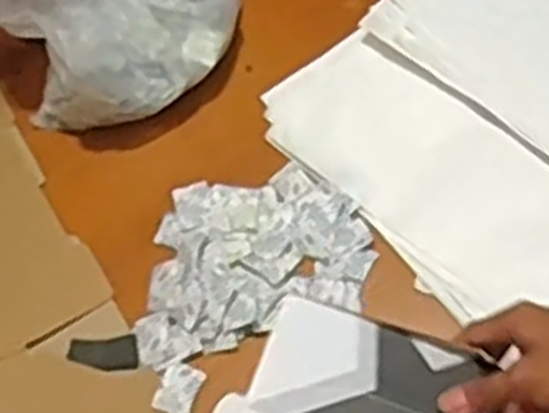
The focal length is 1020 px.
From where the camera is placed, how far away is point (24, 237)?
88.7 centimetres

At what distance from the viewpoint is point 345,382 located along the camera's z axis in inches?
25.31

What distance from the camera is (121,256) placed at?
0.87m

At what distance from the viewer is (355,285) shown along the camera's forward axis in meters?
0.81

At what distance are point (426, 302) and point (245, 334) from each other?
0.468ft

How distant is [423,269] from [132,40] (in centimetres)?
32.1

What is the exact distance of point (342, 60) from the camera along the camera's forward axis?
3.013ft

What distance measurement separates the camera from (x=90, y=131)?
3.057ft

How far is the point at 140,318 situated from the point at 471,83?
1.122 feet

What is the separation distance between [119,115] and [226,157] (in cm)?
9.9

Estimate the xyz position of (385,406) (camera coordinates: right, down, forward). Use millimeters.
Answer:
(69, 122, 638)

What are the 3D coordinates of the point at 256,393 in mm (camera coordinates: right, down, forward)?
(-10, 114, 646)

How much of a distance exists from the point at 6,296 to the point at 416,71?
38.9 cm

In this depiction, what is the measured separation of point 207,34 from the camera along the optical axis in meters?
0.89

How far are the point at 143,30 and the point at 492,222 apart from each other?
34.5 cm

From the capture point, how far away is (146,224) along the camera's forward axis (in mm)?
879

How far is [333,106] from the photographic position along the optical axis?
2.949 feet

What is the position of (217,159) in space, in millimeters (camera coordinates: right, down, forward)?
(-49, -42, 902)
